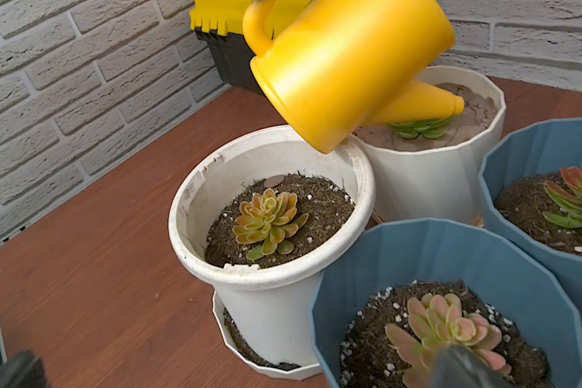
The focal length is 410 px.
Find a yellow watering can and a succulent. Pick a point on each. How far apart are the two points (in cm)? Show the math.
Yellow watering can: at (336, 71), depth ≈ 27.7 cm
Succulent: at (437, 320), depth ≈ 24.3 cm
Offset in the image plane ≈ 15.4 cm
Depth offset = 27.7 - 24.3 = 3.4 cm
Distance = sqrt(offset in the image plane^2 + depth offset^2) = sqrt(15.4^2 + 3.4^2) = 15.8 cm
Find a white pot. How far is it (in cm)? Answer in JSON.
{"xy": [268, 297], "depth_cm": 28.4}
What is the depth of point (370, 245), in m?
0.29
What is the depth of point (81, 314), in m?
0.49
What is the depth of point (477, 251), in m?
0.27
